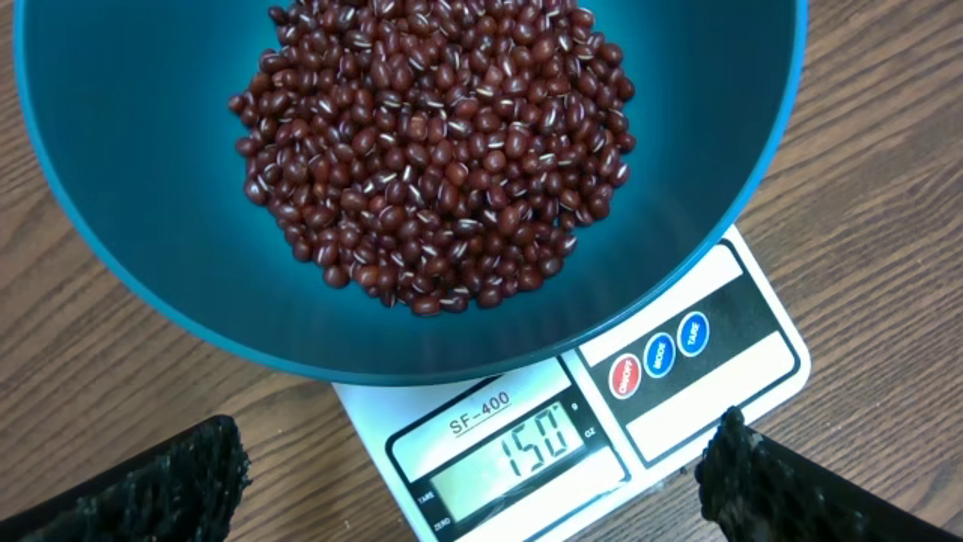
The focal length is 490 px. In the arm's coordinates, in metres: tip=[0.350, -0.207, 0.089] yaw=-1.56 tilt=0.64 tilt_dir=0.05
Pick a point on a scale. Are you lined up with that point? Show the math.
Scale: at (707, 393)
Spot straight below the gripper: (485, 410)
Gap right in the picture ~ 0.078 m
Gap up in the picture ~ 0.006 m
Picture right, in the arm's axes = (cos(yaw), sin(yaw)) = (cos(-1.56), sin(-1.56)) = (0.011, -1.000)
Picture up, in the arm's axes = (-sin(yaw), cos(yaw)) = (1.000, 0.011)
Move = gap right * picture right + gap up * picture up = 0.078 * (0.011, -1.000) + 0.006 * (1.000, 0.011) = (0.007, -0.078) m
New position = tip + move = (0.350, -0.207) + (0.007, -0.078) = (0.357, -0.285) m
Distance to move = sqrt(0.007**2 + (-0.078)**2) = 0.078 m
Lined up (within 0.02 m)? 0.078 >= 0.02, so no
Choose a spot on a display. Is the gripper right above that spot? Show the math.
Display: at (536, 443)
Spot straight below the gripper: (485, 410)
Gap right in the picture ~ 0.018 m
Gap up in the picture ~ -0.011 m
Picture right, in the arm's axes = (cos(yaw), sin(yaw)) = (cos(-1.56), sin(-1.56)) = (0.011, -1.000)
Picture up, in the arm's axes = (-sin(yaw), cos(yaw)) = (1.000, 0.011)
Move = gap right * picture right + gap up * picture up = 0.018 * (0.011, -1.000) + (-0.011) * (1.000, 0.011) = (-0.011, -0.018) m
New position = tip + move = (0.350, -0.207) + (-0.011, -0.018) = (0.339, -0.225) m
Distance to move = sqrt((-0.011)**2 + (-0.018)**2) = 0.021 m
Lined up (within 0.02 m)? 0.021 >= 0.02, so no
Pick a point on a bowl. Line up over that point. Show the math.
Bowl: at (136, 226)
Spot straight below the gripper: (485, 410)
Gap right in the picture ~ -0.077 m
Gap up in the picture ~ 0.044 m
Picture right, in the arm's axes = (cos(yaw), sin(yaw)) = (cos(-1.56), sin(-1.56)) = (0.011, -1.000)
Picture up, in the arm's axes = (-sin(yaw), cos(yaw)) = (1.000, 0.011)
Move = gap right * picture right + gap up * picture up = -0.077 * (0.011, -1.000) + 0.044 * (1.000, 0.011) = (0.043, 0.077) m
New position = tip + move = (0.350, -0.207) + (0.043, 0.077) = (0.393, -0.130) m
Distance to move = sqrt(0.043**2 + 0.077**2) = 0.088 m
Lined up before moving (within 0.02 m)? 0.088 >= 0.02, so no
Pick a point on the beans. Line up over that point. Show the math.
Beans: at (437, 151)
Spot straight below the gripper: (485, 410)
Gap right in the picture ~ -0.014 m
Gap up in the picture ~ 0.075 m
Picture right, in the arm's axes = (cos(yaw), sin(yaw)) = (cos(-1.56), sin(-1.56)) = (0.011, -1.000)
Picture up, in the arm's axes = (-sin(yaw), cos(yaw)) = (1.000, 0.011)
Move = gap right * picture right + gap up * picture up = -0.014 * (0.011, -1.000) + 0.075 * (1.000, 0.011) = (0.075, 0.015) m
New position = tip + move = (0.350, -0.207) + (0.075, 0.015) = (0.425, -0.192) m
Distance to move = sqrt(0.075**2 + 0.015**2) = 0.076 m
Lined up before moving (within 0.02 m)? 0.076 >= 0.02, so no
